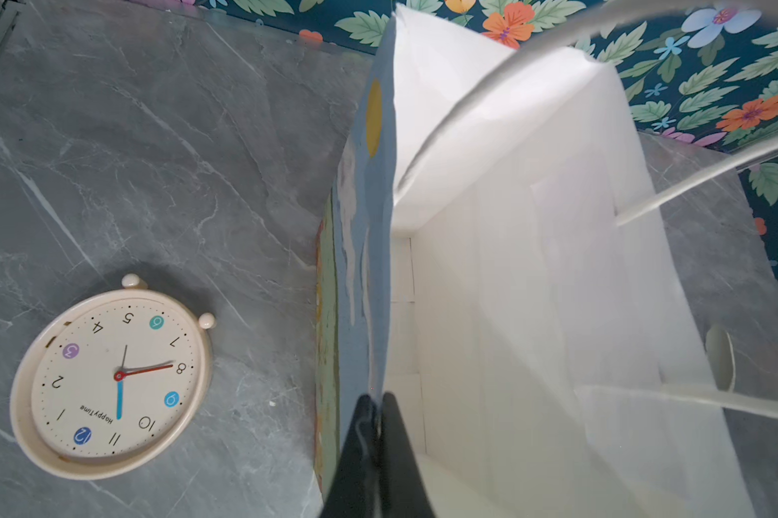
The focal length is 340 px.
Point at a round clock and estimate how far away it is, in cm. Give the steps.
Position in the image: (110, 375)
Edge pixels: (31, 343), (188, 423)
Span in pixels = √((188 − 31)² + (423 − 343)²) = 176 px
Physical span ≈ 12.5 cm
Depth = focal length × physical span / span in pixels = 340 × 12.5 / 176 = 24.1 cm
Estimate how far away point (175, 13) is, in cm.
41.7
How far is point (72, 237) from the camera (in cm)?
30.4
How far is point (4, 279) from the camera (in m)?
0.281
